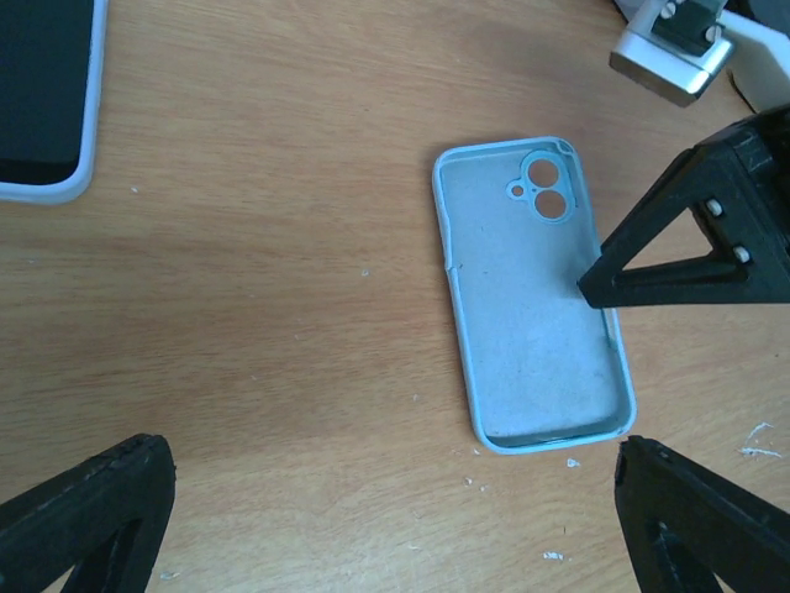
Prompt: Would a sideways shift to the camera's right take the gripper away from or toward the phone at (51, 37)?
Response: away from

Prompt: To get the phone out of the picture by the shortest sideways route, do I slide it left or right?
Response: left

